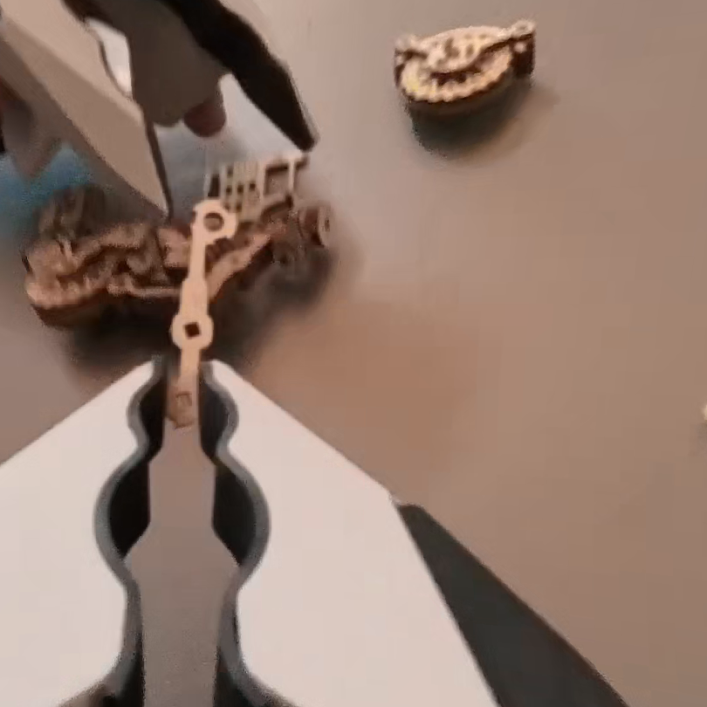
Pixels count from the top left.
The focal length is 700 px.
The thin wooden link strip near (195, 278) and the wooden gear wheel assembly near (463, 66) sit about thirteen centimetres from each other.
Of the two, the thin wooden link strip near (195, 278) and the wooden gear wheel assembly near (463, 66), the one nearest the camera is the thin wooden link strip.
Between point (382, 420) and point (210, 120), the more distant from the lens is point (210, 120).
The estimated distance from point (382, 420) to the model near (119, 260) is ten centimetres.
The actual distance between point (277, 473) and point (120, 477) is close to two centimetres.
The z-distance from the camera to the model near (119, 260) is twenty-three centimetres.
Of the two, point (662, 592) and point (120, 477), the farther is point (662, 592).
